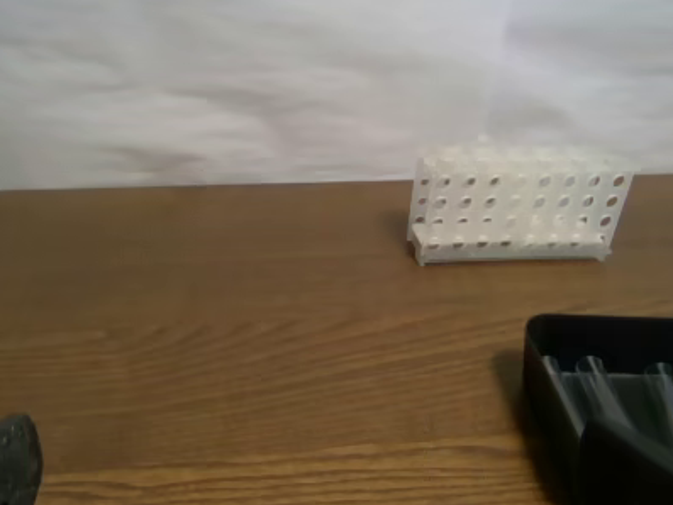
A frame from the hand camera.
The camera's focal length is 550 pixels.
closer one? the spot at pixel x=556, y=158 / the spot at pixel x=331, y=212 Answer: The spot at pixel x=556, y=158.
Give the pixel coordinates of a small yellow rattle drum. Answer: I don't see the small yellow rattle drum anywhere in the frame.
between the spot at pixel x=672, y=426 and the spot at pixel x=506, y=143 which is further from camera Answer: The spot at pixel x=506, y=143.
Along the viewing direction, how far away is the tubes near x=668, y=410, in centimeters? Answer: 35.4cm.
